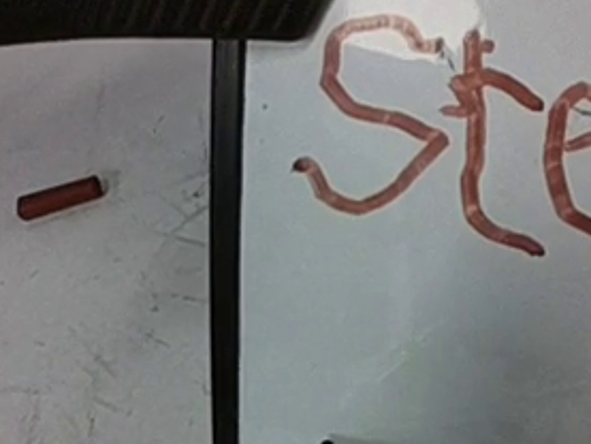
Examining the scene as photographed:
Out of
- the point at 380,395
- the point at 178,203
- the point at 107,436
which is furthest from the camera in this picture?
the point at 178,203

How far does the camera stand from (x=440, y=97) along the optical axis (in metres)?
0.11

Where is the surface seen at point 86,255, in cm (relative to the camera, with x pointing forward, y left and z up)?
(33.2, 9.7, -1.4)

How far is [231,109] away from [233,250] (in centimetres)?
2.6

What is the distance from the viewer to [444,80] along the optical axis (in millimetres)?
110

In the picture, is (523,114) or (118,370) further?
(118,370)

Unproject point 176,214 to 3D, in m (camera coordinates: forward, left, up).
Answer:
(0.341, 0.056, 0.004)

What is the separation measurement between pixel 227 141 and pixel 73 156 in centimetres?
27.6

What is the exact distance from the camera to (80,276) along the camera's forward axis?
12.75 inches

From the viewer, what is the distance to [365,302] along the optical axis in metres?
0.13

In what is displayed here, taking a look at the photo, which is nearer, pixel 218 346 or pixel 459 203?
pixel 459 203

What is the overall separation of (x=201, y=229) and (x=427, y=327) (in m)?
0.22

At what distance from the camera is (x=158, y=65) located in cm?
42.0

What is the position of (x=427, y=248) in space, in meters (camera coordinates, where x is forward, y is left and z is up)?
(0.120, -0.022, -0.004)

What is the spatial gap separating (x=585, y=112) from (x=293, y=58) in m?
0.05

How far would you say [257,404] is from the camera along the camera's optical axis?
0.14m

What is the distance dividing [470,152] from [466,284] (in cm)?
2.3

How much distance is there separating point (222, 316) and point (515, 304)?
0.175 feet

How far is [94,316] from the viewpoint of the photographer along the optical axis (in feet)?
1.01

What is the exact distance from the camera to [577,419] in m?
0.12

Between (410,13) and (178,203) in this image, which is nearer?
(410,13)

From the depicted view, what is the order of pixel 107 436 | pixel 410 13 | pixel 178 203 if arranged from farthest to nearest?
pixel 178 203 → pixel 107 436 → pixel 410 13

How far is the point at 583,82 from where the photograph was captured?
0.342 ft
